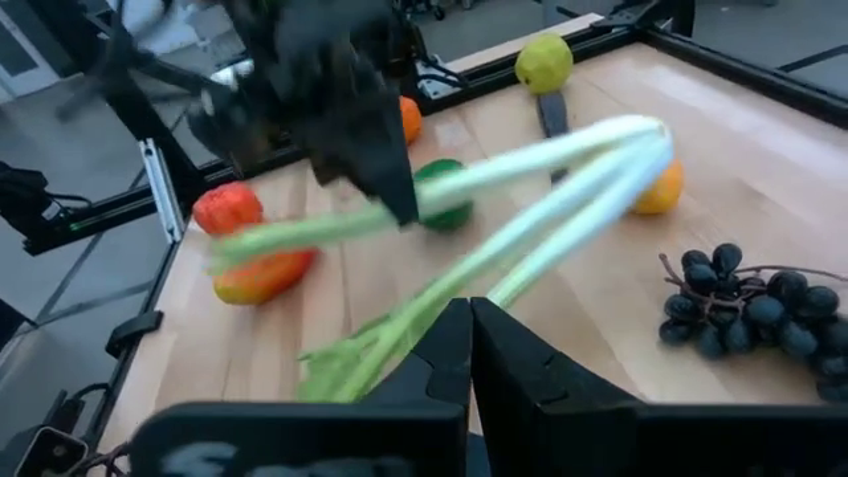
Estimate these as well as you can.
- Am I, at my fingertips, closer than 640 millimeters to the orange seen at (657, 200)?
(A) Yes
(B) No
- A
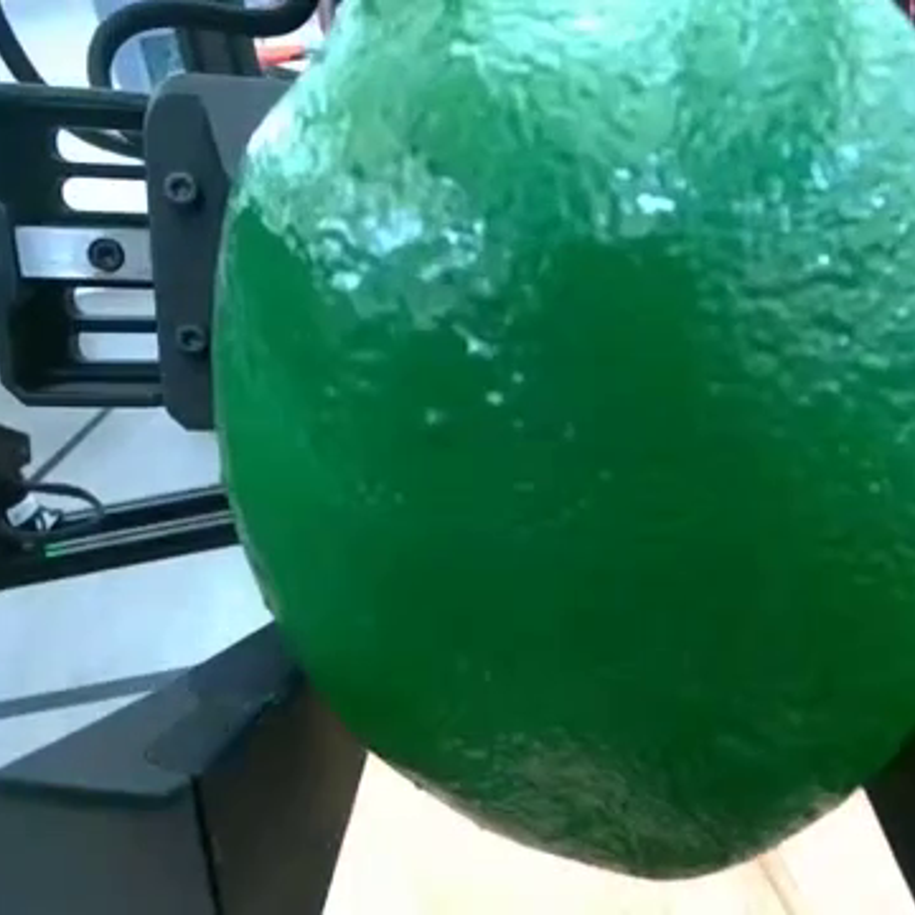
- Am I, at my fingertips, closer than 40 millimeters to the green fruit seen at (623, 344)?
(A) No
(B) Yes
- A
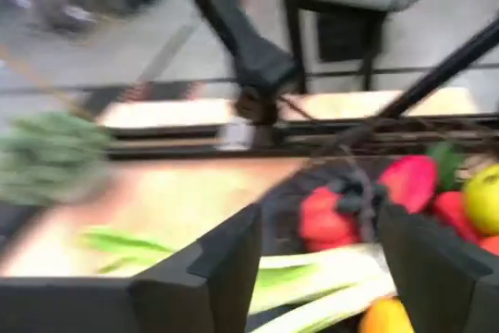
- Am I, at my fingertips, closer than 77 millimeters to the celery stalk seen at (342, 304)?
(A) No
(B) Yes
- A
